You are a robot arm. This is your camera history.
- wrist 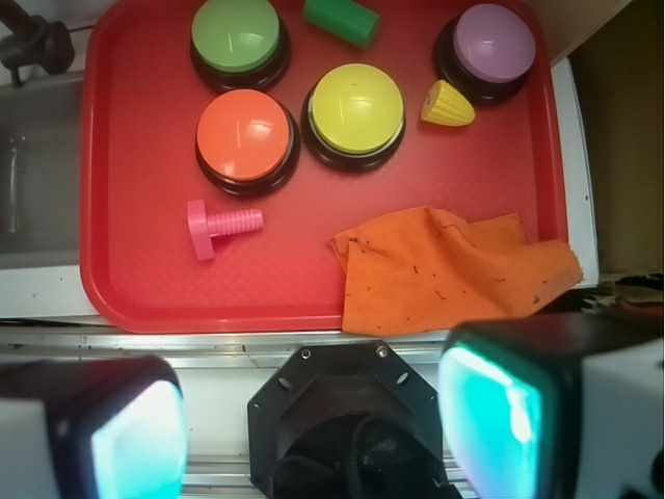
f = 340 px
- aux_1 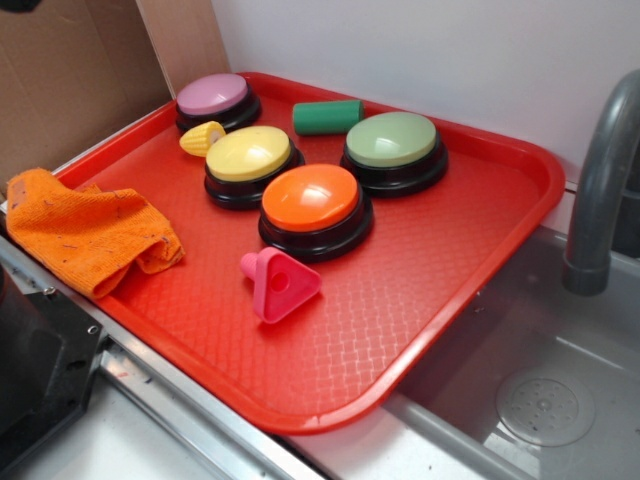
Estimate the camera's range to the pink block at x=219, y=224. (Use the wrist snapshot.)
roughly 274 mm
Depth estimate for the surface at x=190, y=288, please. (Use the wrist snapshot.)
roughly 291 mm
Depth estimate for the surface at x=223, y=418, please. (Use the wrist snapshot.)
roughly 280 mm
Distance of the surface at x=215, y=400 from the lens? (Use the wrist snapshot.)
roughly 281 mm
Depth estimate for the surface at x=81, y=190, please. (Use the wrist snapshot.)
roughly 282 mm
